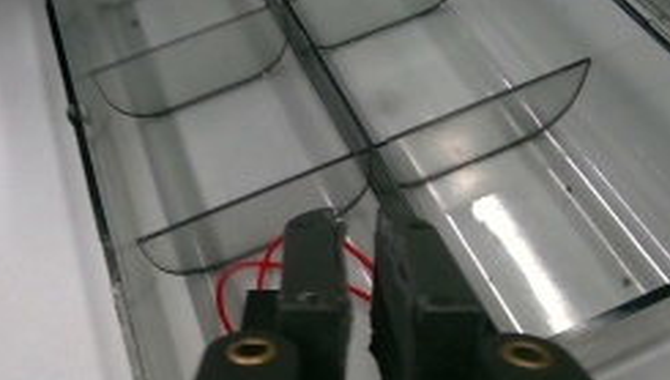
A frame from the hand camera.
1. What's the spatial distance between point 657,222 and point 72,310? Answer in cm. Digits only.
15.4
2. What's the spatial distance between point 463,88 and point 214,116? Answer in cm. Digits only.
7.7
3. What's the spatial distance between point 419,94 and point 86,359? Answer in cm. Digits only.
12.1
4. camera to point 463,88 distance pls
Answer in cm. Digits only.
18.4
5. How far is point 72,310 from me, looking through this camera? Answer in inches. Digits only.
6.1
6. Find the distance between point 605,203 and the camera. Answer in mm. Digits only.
159
